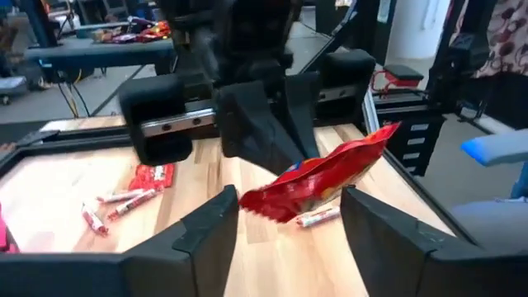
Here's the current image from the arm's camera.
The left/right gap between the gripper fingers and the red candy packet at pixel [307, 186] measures 0.7 cm to the right.
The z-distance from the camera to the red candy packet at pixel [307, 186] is 11.5 cm.
